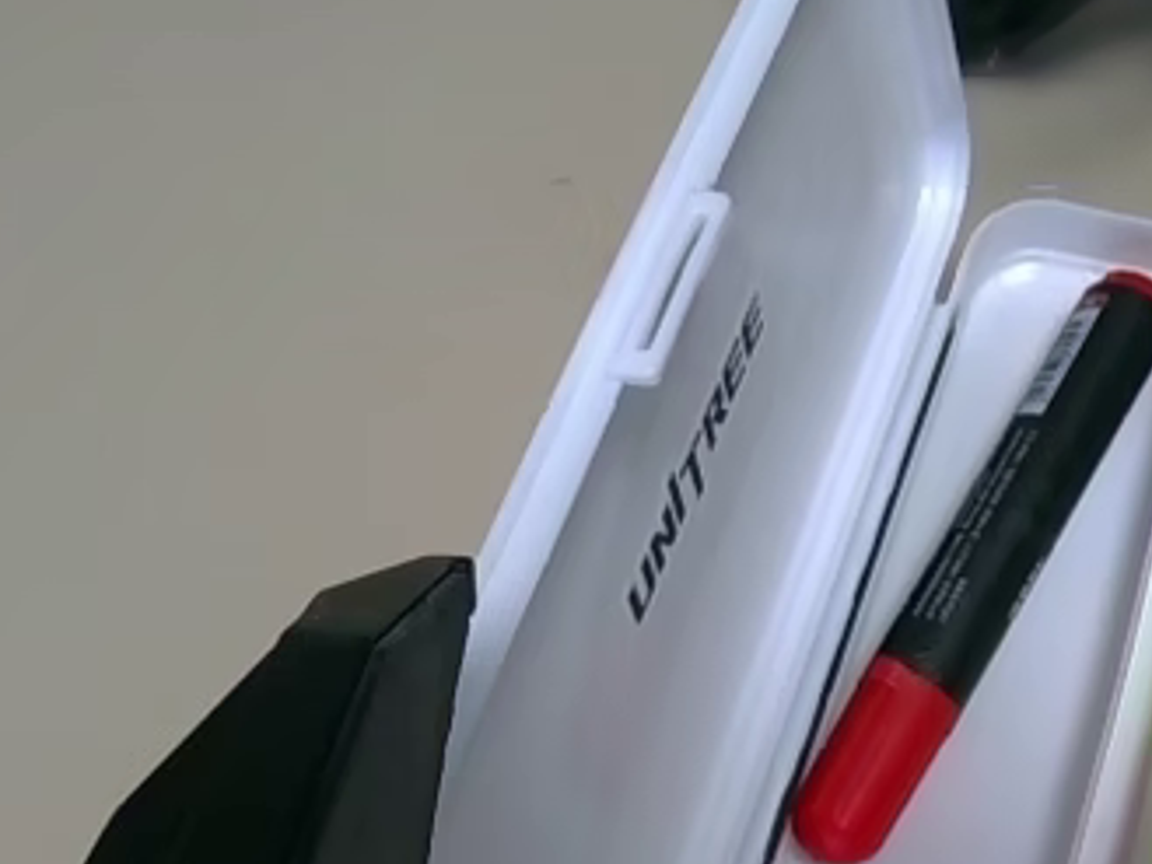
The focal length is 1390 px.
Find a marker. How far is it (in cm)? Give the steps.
Position in the image: (947, 634)
Edges: (944, 546), (1024, 590)
Size in the image = √((1024 − 944)² + (590 − 546)²) = 91 px
True size ≈ 1.6 cm
Distance = focal length × true size ÷ size in the image = 1390 × 1.6 ÷ 91 = 24.4 cm
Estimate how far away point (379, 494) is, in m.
0.27
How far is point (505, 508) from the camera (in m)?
0.15
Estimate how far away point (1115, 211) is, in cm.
28.7
